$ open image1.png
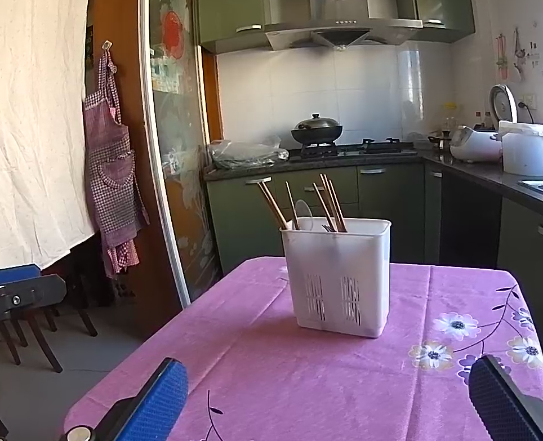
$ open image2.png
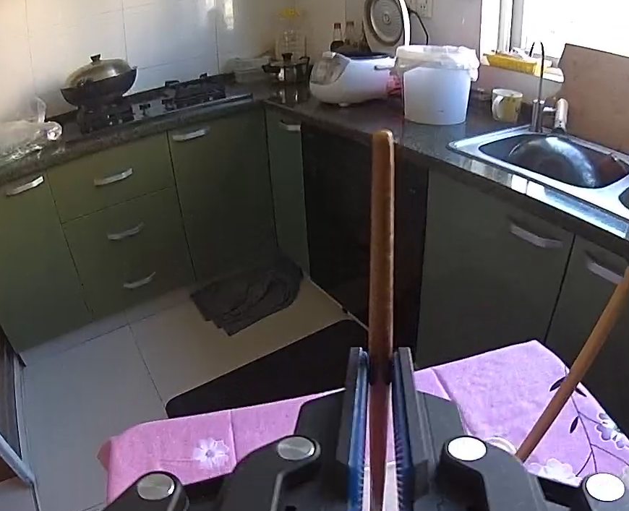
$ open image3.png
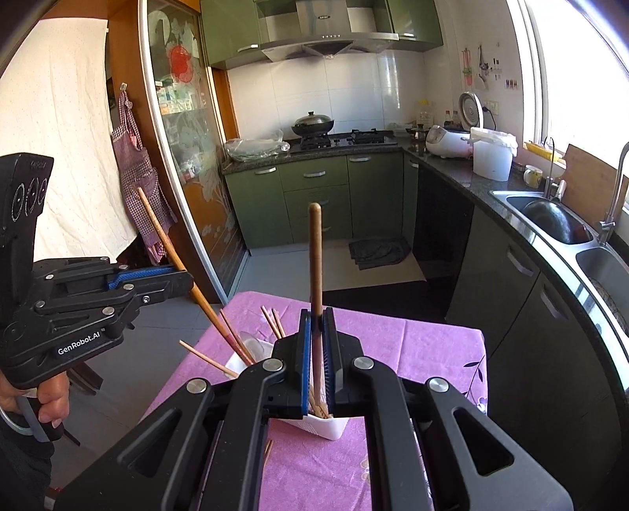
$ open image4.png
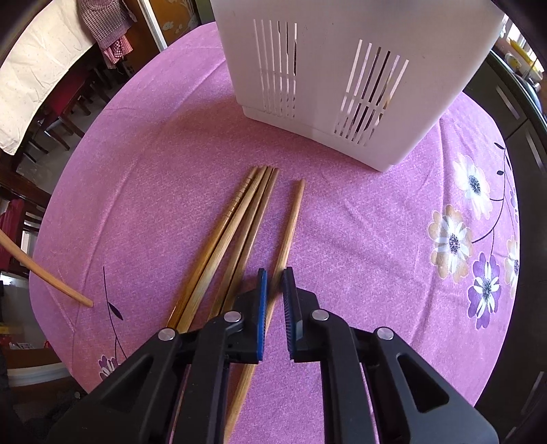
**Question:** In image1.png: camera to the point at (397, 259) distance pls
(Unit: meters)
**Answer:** Roughly 2.05 m.

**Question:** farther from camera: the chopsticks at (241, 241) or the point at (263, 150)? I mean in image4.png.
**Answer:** My answer is the point at (263, 150).

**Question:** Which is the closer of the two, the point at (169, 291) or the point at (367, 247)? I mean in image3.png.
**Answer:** The point at (169, 291) is the nearer one.

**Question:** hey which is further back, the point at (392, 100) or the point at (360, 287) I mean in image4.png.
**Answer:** Farther: the point at (360, 287)

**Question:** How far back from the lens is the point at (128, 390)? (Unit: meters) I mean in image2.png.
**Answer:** Looks like 1.47 m.

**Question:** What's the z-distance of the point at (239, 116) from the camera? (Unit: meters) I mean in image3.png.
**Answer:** It's about 1.80 m away.

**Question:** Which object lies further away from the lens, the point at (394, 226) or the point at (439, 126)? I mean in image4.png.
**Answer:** The point at (439, 126) is farther.

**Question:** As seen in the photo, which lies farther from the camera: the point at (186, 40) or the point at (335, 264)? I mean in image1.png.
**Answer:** The point at (186, 40).

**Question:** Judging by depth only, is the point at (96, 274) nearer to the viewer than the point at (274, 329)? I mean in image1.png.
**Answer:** nope

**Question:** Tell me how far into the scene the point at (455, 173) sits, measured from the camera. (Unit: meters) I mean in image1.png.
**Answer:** Its depth is about 1.38 m.

